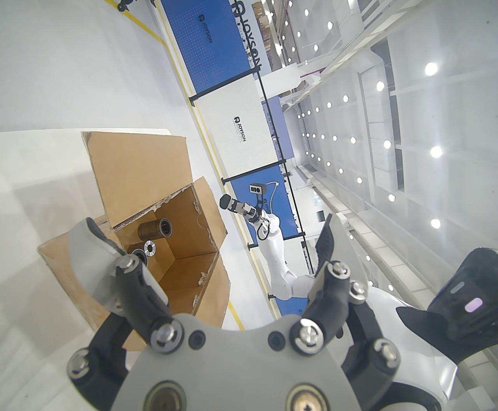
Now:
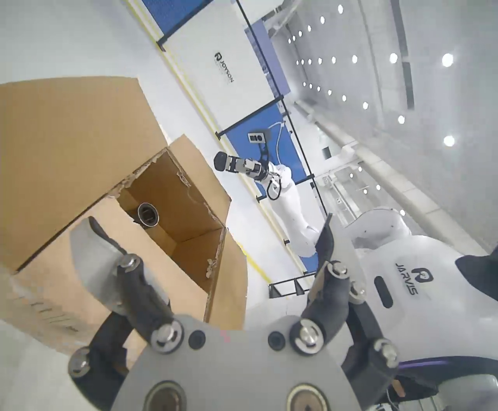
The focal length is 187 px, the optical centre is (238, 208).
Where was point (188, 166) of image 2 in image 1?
[202, 199]
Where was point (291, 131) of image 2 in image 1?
[289, 191]
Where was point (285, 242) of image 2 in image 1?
[269, 296]
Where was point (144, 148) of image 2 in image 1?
[179, 181]
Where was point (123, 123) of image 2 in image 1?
[173, 164]
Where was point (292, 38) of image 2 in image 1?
[302, 114]
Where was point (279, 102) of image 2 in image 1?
[281, 164]
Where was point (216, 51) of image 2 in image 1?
[236, 115]
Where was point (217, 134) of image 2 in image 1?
[222, 179]
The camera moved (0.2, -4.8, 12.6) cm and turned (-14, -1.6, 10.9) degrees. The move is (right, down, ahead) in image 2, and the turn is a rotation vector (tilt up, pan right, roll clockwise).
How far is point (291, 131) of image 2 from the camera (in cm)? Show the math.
Match in image 1: (289, 191)
Lens distortion: small
Corrected for the turn = (289, 191) rotated by (14, 1.6, -10.9) degrees = (289, 132)
Disparity in x = 289 − 291 = -2 px, too small to triangulate
Depth by eye ≈ 282.7 cm
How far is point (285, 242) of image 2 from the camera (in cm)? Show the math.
Match in image 1: (269, 296)
Lens distortion: small
Corrected for the turn = (269, 296) rotated by (14, 1.6, -10.9) degrees = (283, 238)
Disparity in y = 238 − 242 = -4 px, too small to triangulate
Depth by eye ≈ 402.6 cm
